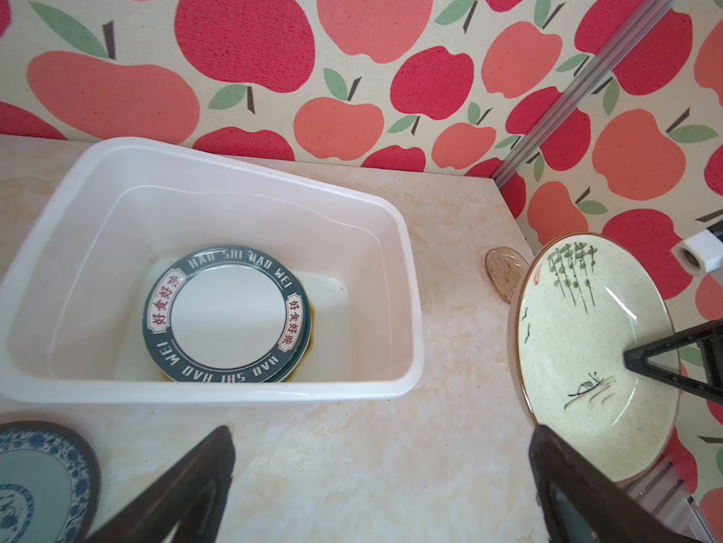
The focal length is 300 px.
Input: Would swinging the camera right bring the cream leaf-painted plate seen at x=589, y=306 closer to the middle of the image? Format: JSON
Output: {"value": "yes"}
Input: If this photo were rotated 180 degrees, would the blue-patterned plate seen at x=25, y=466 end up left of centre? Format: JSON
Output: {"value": "no"}
